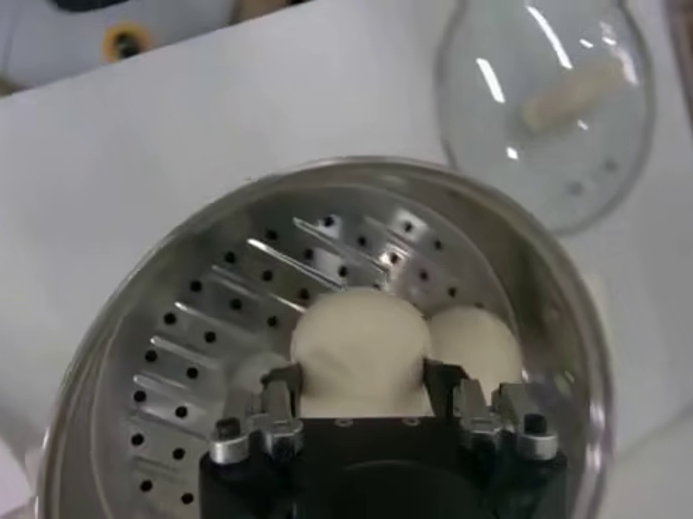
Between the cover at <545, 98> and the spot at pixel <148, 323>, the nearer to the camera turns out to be the spot at pixel <148, 323>.
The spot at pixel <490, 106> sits 49 centimetres from the camera.
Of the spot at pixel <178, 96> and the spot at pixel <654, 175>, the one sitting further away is the spot at pixel <654, 175>.
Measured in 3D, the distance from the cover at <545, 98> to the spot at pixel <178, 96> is 36 centimetres.
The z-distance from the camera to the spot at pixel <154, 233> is 39 centimetres.
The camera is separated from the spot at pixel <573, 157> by 53 centimetres.
